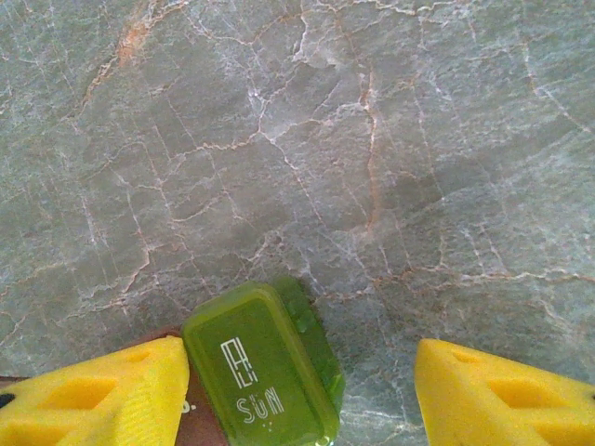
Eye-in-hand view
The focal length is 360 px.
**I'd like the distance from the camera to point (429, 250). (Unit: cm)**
9.5 centimetres

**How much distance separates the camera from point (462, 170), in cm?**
9.1 centimetres

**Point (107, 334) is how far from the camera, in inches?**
5.2 inches

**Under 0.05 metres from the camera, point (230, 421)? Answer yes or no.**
no

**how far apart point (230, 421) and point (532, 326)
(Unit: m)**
0.077 metres

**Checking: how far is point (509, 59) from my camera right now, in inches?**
3.4 inches

